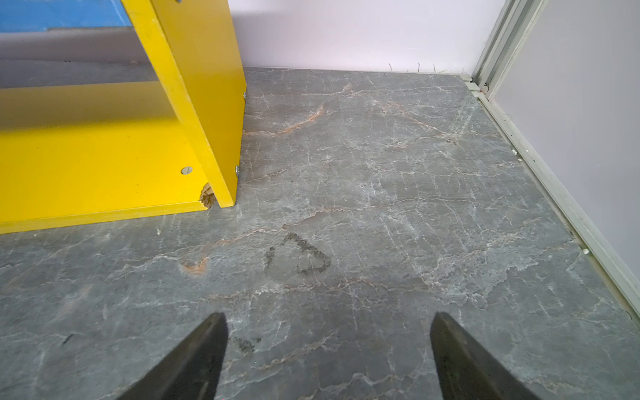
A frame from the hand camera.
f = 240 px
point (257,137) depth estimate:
10 inches
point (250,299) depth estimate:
7 inches
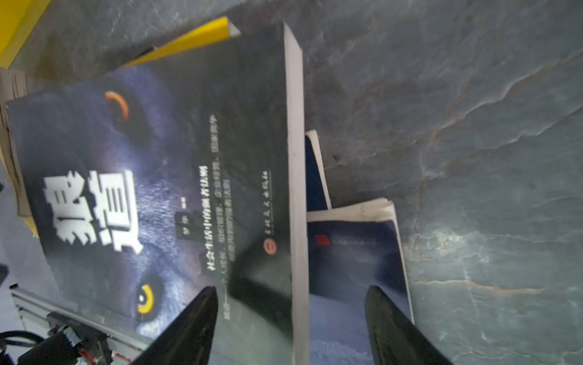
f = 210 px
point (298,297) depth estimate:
4 inches
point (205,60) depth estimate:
4 inches
